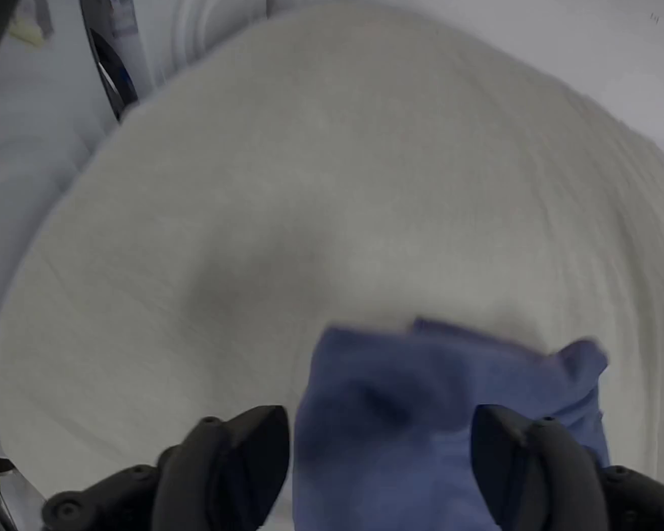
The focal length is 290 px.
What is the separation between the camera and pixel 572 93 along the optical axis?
55.1cm

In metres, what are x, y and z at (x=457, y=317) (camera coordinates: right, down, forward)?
(0.090, 0.037, 0.192)

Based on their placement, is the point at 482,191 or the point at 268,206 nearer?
the point at 268,206

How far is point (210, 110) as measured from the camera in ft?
0.924

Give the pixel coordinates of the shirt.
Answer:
[421,442]

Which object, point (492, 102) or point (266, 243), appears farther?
point (492, 102)

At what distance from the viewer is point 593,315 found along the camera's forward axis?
19.8 cm

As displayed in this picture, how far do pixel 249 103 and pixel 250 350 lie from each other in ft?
0.874

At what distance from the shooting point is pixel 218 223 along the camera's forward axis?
8.37 inches

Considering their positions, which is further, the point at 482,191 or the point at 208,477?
the point at 482,191

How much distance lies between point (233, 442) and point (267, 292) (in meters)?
0.123

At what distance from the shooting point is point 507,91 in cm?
39.8

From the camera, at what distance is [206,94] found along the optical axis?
298 millimetres

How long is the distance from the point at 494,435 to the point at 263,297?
0.509ft

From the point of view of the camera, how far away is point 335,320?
0.185 metres

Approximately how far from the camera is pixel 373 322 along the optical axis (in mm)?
186

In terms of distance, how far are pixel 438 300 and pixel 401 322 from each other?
0.035m

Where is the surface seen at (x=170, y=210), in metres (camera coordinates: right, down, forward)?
(-0.135, -0.045, 0.215)
